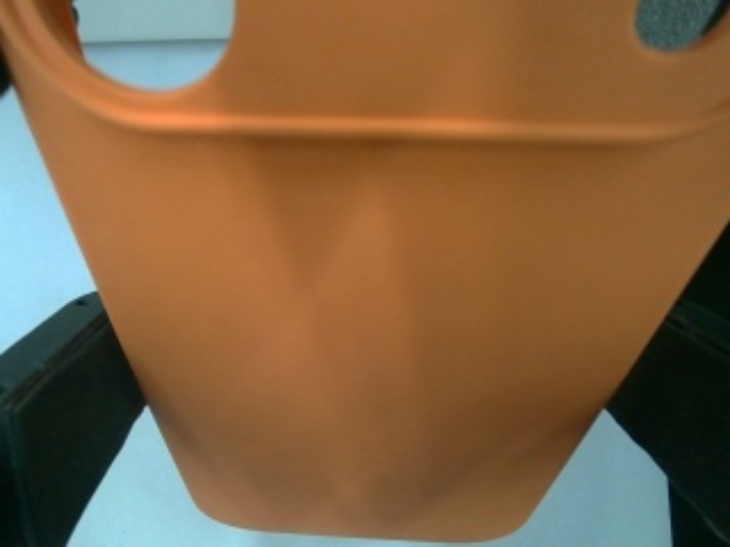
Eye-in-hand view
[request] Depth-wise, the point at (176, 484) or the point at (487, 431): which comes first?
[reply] the point at (487, 431)
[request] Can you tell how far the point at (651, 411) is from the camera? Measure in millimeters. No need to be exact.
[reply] 77 mm
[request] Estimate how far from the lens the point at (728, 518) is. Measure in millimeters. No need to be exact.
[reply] 66 mm
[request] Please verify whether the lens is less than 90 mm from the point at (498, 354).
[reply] yes
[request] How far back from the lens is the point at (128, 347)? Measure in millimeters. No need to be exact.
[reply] 64 mm
